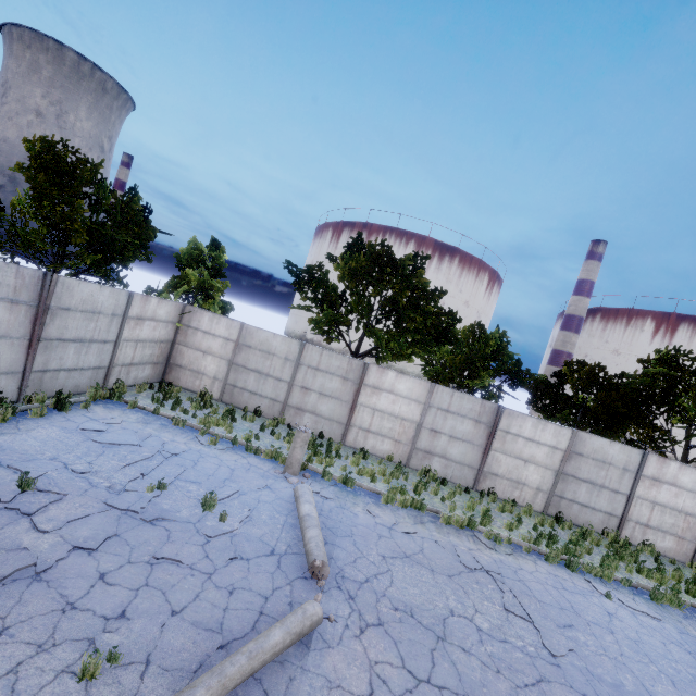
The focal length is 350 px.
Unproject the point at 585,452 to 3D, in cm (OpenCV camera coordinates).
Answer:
(961, 425, 1408)

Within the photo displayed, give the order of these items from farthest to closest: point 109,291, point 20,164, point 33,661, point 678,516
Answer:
point 678,516, point 20,164, point 109,291, point 33,661

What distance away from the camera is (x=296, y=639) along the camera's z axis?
498cm

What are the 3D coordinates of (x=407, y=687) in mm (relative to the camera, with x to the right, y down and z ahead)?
(846, 4852, 4969)

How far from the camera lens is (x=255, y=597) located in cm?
570

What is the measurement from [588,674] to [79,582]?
8.71 m

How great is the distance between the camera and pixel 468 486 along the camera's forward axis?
14.5m

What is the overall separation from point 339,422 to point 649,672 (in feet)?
35.5

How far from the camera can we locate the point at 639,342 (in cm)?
7850

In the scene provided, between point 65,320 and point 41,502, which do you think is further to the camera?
point 65,320

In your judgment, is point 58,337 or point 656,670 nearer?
point 656,670

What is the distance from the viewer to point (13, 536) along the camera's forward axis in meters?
5.41

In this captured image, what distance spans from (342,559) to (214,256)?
14767 mm

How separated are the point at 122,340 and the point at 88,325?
5.54 feet

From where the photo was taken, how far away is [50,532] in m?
5.66

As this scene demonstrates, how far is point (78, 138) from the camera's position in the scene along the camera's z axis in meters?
76.6

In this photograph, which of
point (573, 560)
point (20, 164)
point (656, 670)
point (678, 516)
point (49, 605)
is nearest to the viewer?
point (49, 605)

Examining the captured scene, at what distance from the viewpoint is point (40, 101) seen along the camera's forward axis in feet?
235

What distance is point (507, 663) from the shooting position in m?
5.97

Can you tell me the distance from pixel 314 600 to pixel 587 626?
658 centimetres

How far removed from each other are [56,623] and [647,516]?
18510 mm

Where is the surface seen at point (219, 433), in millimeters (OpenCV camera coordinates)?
(-4325, 2865, 11680)

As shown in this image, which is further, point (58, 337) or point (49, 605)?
point (58, 337)
